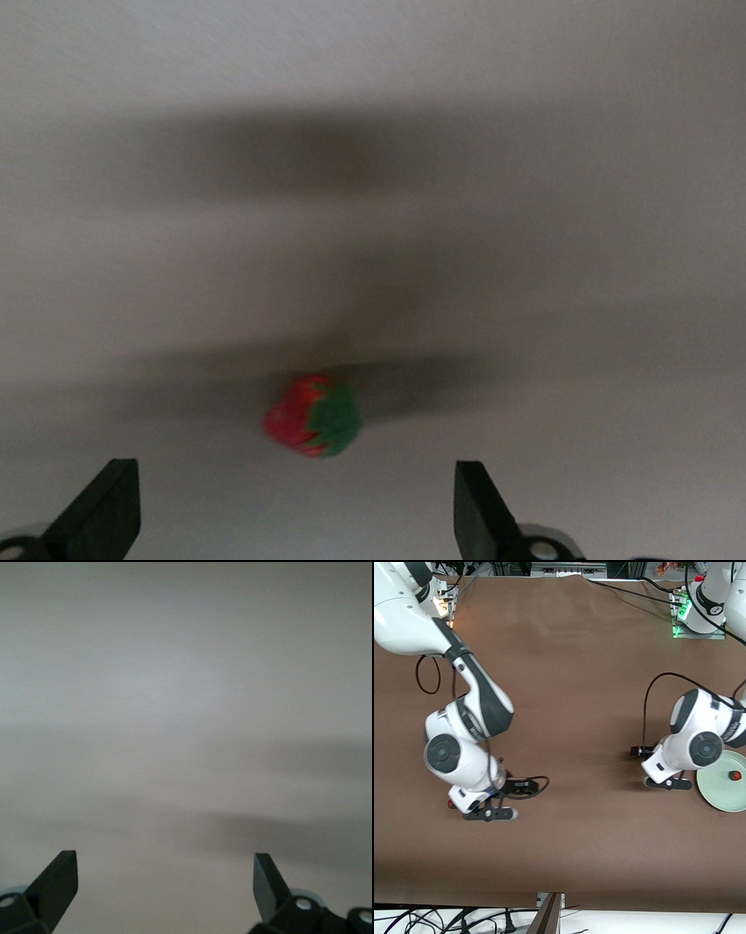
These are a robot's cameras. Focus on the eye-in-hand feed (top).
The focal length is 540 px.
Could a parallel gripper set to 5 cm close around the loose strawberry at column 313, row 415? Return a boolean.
True
